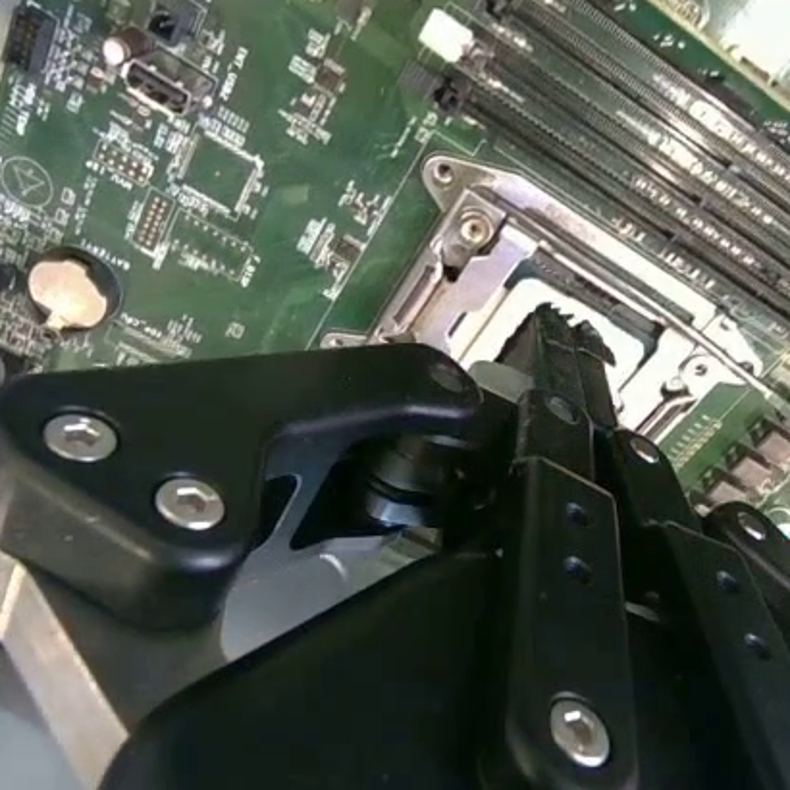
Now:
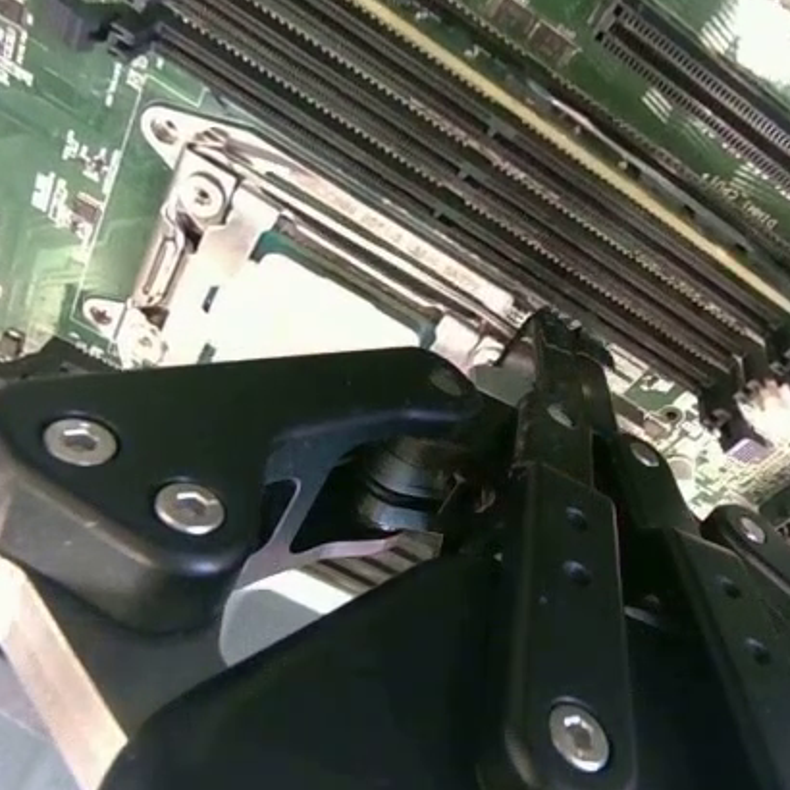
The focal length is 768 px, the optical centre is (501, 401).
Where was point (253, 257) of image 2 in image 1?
[506, 284]
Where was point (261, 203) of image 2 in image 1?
[521, 235]
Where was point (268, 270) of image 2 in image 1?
[519, 295]
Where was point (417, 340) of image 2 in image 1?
[641, 350]
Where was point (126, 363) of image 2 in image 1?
hidden
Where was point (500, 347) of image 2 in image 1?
[711, 353]
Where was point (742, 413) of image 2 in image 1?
out of view
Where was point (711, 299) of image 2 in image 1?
out of view
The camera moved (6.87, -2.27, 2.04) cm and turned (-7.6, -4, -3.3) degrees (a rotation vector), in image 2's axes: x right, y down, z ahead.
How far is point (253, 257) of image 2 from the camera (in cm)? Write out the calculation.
Same point in image 1: (506, 284)
Lens distortion: small
Corrected for the turn = (506, 284) rotated by (7.6, 4, 3.3) degrees = (571, 179)
Parallax in x = 571 - 253 = 318 px
Pixels from centre = 571 - 501 = 70 px
Depth = (focal length × move right - pixels from centre × move ahead) / parallax = (768 × 6.87 - 70 × 2.04) / 318 = (5276.16 - 142.8) / 318 = 5133.36 / 318 = 16.1 cm
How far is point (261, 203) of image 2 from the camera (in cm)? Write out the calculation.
Same point in image 1: (521, 235)
Lens distortion: small
Corrected for the turn = (521, 235) rotated by (7.6, 4, 3.3) degrees = (590, 127)
Parallax in x = 590 - 261 = 329 px
Pixels from centre = 590 - 501 = 89 px
Depth = (focal length × move right - pixels from centre × move ahead) / parallax = (768 × 6.87 - 89 × 2.04) / 329 = (5276.16 - 181.56) / 329 = 5094.6 / 329 = 15.5 cm
